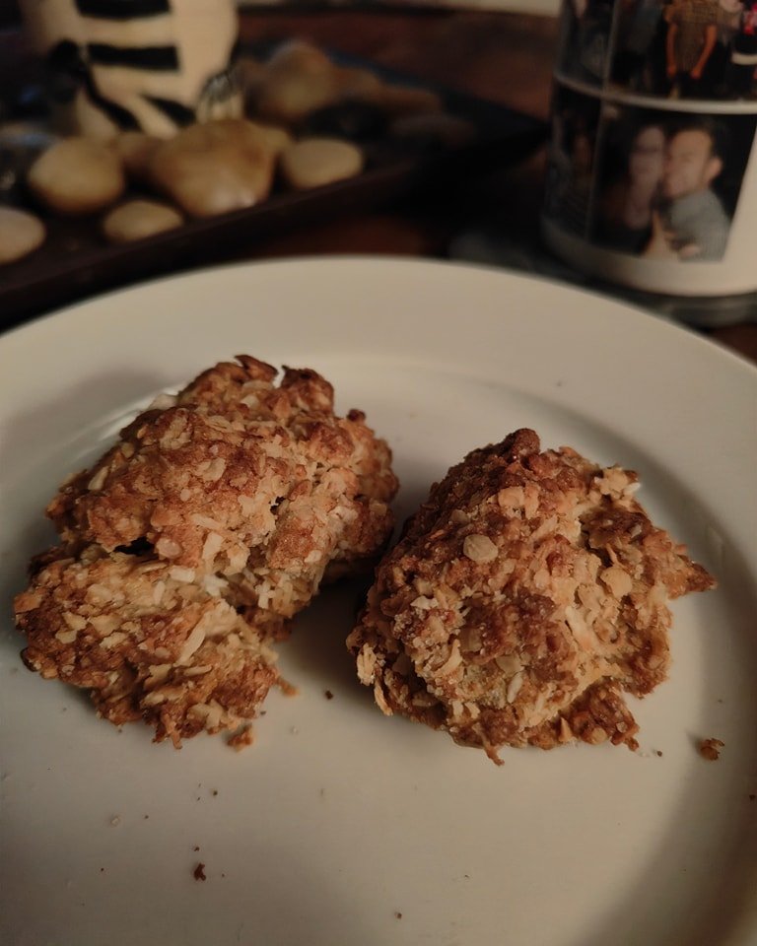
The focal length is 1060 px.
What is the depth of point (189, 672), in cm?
20.1
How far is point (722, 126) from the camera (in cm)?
26.9
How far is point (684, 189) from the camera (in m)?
0.282
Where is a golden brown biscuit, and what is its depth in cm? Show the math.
Location: (205, 545)
Edges: (78, 684), (332, 391)
Apparent size = sqrt((332 - 78)^2 + (684 - 391)^2) = 388 px
Physical size: about 7.5 cm
Distance = focal length * physical size / apparent size = 1060 * 7.5 / 388 = 20.5 cm
